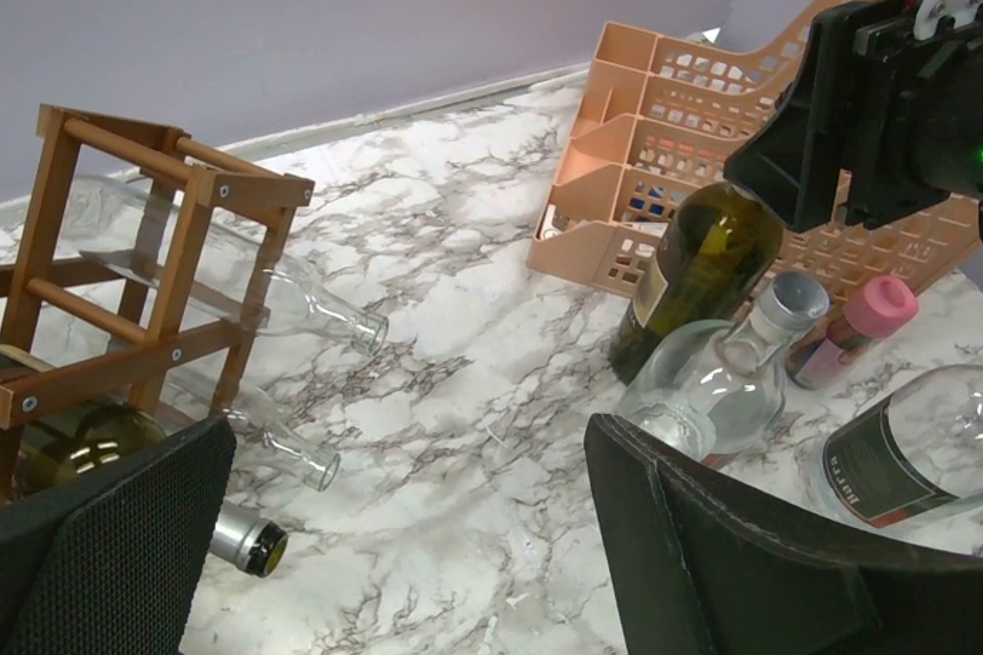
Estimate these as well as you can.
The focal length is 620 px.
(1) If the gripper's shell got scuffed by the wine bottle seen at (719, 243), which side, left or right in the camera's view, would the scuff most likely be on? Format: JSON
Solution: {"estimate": "right"}
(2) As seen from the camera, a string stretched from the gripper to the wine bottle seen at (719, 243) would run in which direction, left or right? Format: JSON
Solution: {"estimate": "right"}
